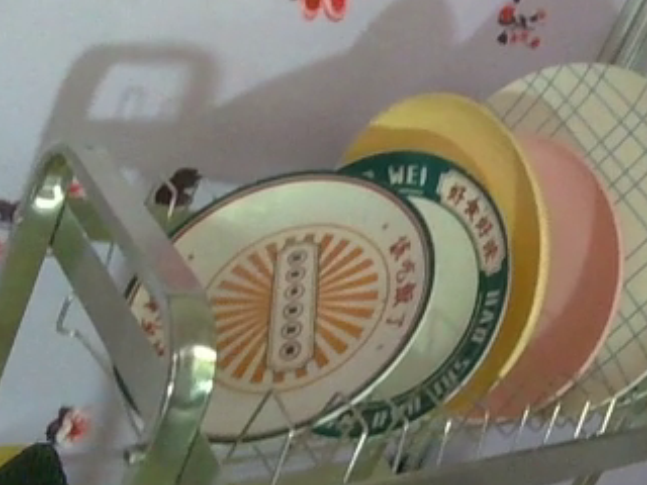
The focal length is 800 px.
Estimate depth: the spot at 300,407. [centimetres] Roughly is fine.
39 centimetres
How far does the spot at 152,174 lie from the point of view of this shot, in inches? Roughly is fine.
25 inches
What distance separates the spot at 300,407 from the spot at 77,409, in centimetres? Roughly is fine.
39 centimetres
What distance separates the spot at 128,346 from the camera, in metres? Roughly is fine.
0.40 metres
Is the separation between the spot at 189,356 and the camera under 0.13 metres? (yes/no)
No
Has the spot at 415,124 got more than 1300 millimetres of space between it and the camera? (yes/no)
No
